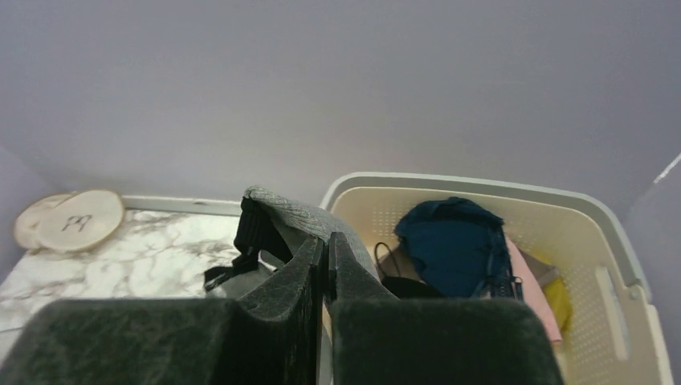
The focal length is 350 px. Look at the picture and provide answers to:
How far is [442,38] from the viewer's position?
422 mm

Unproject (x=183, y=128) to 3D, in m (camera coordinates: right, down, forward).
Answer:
(-0.275, -0.114, 0.597)

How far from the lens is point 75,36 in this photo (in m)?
0.479

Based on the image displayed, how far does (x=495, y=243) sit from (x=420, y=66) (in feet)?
0.857

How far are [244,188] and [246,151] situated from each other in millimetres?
110

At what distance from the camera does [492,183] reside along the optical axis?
1.559 feet

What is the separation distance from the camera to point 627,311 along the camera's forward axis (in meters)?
0.382

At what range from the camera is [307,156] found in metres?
0.613

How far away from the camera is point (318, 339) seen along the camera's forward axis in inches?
3.87

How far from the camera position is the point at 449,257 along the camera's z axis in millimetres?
488

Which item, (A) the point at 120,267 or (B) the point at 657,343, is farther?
(A) the point at 120,267

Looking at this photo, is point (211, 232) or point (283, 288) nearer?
point (283, 288)

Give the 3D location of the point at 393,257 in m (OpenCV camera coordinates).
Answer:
(0.076, 0.094, 0.519)

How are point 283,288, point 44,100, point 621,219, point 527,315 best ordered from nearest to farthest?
point 527,315, point 283,288, point 44,100, point 621,219

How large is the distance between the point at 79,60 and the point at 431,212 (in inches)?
22.30

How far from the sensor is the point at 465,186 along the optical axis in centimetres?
48.5

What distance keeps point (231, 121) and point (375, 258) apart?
0.321 meters
